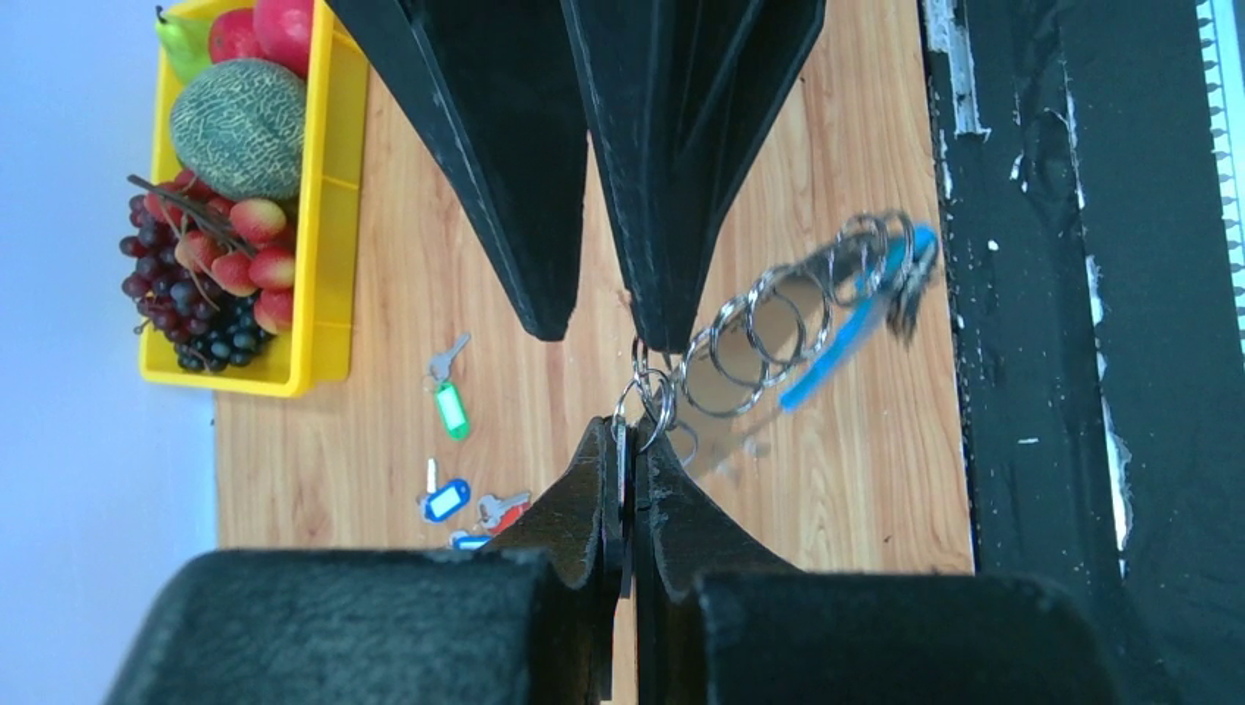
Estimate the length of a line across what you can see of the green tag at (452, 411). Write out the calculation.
True size ≈ 4.7 cm
Opposite edges: (442, 384), (462, 438)
Size in pixels = √((462 - 442)² + (438 - 384)²) = 58 px
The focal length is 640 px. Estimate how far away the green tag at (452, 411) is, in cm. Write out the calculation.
Distance = focal length × true size / size in pixels = 640 × 4.7 / 58 = 51.9 cm
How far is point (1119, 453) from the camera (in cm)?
31.1
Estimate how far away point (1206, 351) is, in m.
0.297
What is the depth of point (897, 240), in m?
0.365
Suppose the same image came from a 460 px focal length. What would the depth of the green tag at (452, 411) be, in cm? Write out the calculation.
Distance = focal length × true size / size in pixels = 460 × 4.7 / 58 = 37.3 cm
